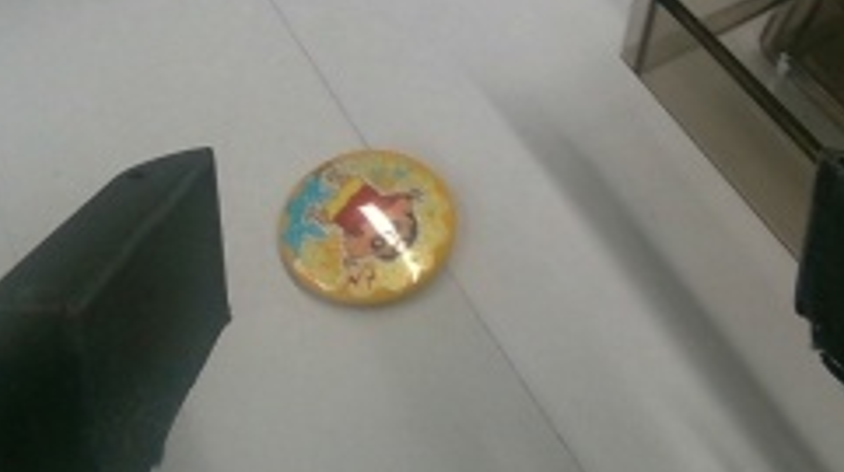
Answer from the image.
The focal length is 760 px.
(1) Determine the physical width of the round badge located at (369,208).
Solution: 4.3 centimeters
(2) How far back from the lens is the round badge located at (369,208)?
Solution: 19.0 centimeters
